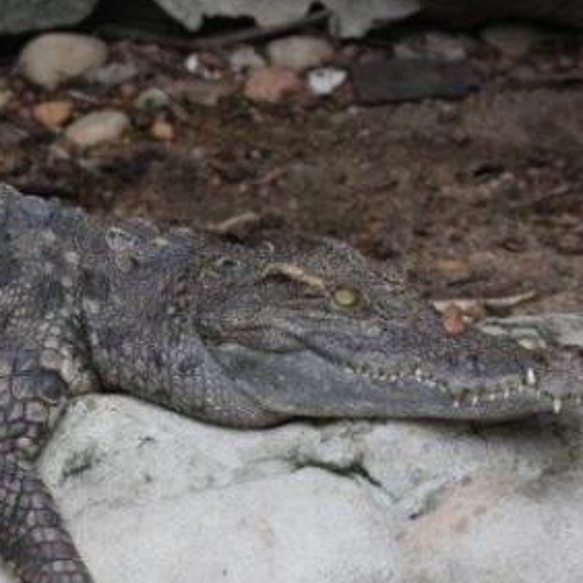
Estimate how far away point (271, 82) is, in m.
6.93
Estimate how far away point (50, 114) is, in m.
6.86
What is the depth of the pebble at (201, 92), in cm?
697.3
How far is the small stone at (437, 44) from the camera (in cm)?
700.8
